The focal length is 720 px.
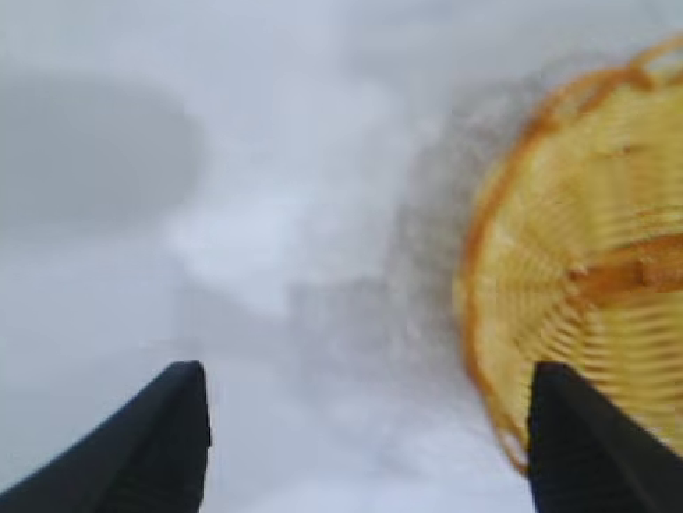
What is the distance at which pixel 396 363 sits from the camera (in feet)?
0.62

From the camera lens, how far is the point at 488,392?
18.8 centimetres

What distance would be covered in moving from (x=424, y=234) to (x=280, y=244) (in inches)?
1.49

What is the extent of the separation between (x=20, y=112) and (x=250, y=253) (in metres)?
0.07

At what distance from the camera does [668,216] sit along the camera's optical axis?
0.610ft

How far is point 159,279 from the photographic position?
0.19 m

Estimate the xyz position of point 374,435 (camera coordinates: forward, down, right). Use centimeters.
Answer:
(18.9, 4.7, 0.9)

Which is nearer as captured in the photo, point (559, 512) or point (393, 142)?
point (559, 512)

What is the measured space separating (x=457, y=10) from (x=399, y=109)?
0.097 ft

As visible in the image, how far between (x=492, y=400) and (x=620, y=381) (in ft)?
0.11

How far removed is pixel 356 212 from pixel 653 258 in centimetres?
7.9

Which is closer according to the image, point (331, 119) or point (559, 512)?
point (559, 512)

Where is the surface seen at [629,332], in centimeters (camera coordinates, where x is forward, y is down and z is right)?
(18.8, 2.0, 7.6)

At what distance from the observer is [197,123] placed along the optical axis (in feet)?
0.63

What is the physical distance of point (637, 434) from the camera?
9.5 cm

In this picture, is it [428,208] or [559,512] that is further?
[428,208]

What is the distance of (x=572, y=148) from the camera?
186mm

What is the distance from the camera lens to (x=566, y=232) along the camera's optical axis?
0.19 meters

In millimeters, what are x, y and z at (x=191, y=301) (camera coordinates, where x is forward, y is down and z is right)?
(193, 12, -40)

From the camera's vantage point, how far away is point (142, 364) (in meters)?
0.19

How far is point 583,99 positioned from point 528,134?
1.6cm
